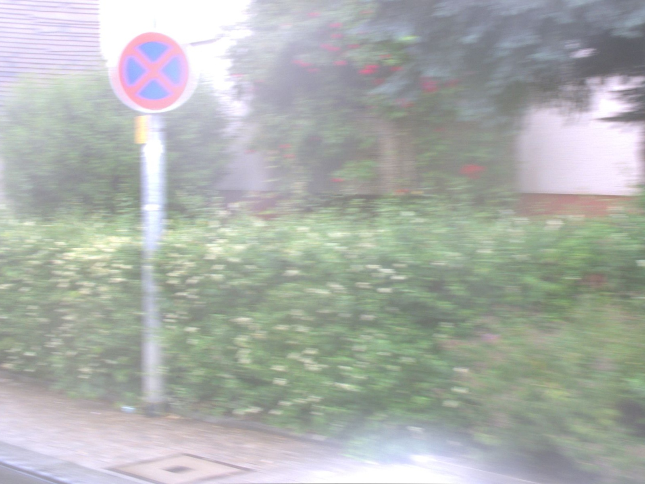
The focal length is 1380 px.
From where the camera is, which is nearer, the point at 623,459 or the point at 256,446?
the point at 623,459

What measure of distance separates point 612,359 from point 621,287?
72 centimetres

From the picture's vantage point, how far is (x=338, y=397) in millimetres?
8343

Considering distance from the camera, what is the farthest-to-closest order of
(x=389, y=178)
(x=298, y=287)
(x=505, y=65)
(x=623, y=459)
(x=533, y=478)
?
(x=389, y=178) > (x=505, y=65) > (x=298, y=287) > (x=533, y=478) > (x=623, y=459)

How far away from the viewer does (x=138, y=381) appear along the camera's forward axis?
10.6 metres

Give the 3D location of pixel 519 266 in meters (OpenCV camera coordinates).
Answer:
(1.07, 0.13, 7.52)

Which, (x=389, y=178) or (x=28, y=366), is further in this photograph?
(x=389, y=178)

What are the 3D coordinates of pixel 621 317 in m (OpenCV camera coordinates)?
(1.46, 0.37, 6.77)

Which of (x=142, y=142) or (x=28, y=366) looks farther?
(x=142, y=142)

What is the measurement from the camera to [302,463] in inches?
326

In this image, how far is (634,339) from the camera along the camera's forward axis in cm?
687

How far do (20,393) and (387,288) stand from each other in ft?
16.5

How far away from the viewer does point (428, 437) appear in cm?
793

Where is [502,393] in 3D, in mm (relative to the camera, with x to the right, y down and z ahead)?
(935, 777, 7158)

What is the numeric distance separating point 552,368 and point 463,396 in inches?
29.4

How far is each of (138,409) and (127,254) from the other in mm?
1169

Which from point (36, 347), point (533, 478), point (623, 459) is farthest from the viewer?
point (36, 347)

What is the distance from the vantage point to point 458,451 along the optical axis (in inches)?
308

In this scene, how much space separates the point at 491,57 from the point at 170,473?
3807 mm

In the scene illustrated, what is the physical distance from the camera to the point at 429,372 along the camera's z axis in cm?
781

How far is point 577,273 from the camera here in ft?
24.8

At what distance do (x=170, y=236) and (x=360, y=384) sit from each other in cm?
1311

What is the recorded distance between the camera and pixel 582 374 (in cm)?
674
